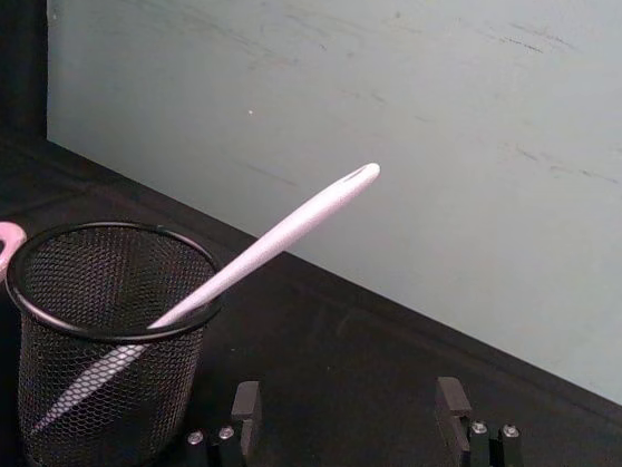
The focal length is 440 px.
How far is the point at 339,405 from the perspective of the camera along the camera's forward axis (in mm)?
302

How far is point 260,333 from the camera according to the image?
34.0 centimetres

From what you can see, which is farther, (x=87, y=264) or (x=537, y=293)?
(x=537, y=293)

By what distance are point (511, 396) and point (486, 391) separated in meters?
0.024

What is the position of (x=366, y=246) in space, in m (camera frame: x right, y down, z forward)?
(0.095, 0.023, 0.758)

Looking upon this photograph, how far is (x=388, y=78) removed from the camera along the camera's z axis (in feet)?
2.130

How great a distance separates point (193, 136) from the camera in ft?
2.585

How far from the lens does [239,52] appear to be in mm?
708

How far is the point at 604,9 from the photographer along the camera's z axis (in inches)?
21.19

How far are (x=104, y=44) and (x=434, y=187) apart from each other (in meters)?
0.628

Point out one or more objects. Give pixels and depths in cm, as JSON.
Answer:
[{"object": "cup", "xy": [106, 354], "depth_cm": 17.2}]

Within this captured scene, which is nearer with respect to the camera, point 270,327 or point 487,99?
point 270,327

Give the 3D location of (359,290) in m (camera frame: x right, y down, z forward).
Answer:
(0.047, 0.055, 0.426)

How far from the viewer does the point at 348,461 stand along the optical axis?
0.267 m

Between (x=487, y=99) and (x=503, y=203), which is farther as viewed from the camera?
(x=503, y=203)

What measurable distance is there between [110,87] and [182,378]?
753 millimetres

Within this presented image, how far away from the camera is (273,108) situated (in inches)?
28.42

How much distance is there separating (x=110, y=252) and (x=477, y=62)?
1.841ft
